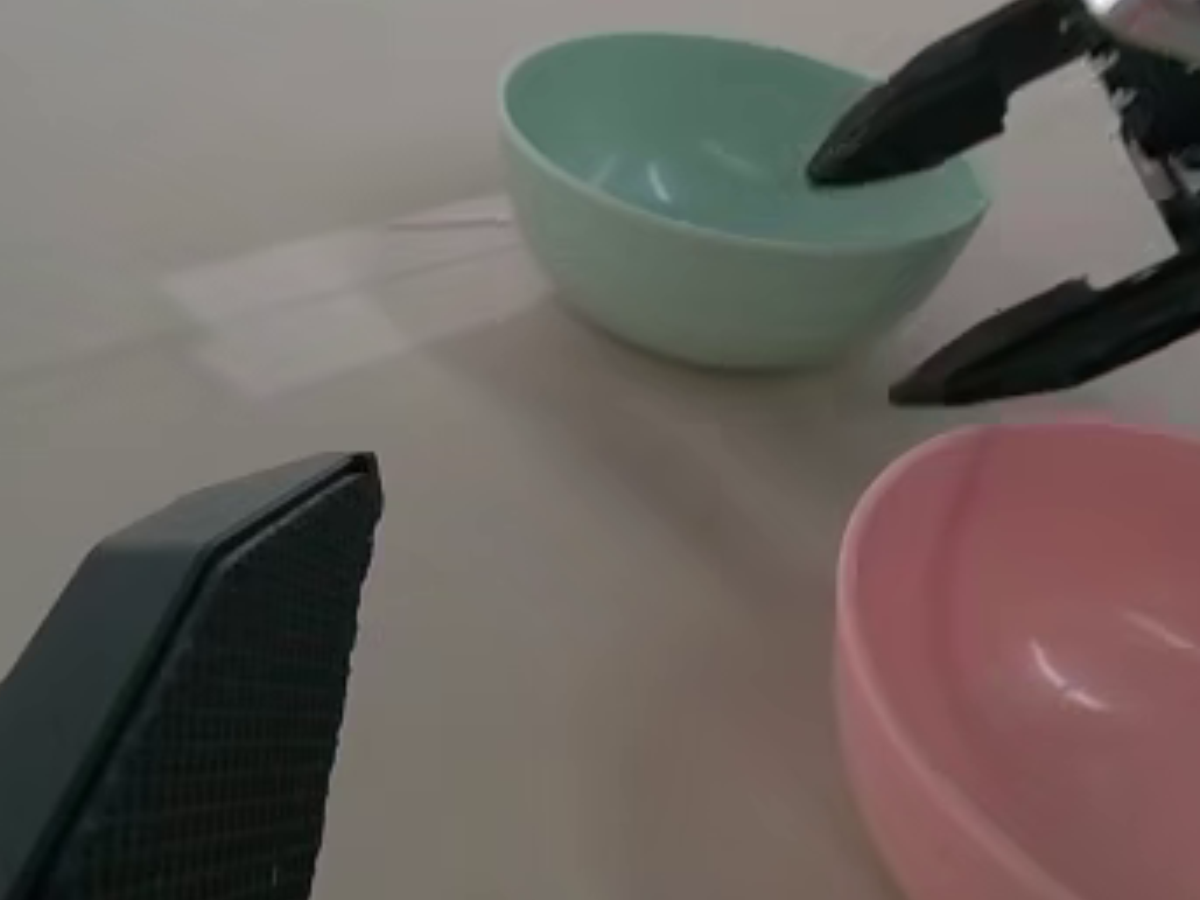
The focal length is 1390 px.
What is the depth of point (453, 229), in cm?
39.2
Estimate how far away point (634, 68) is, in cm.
39.8
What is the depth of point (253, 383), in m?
0.322
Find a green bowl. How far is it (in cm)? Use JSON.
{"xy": [743, 194], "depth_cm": 40.4}
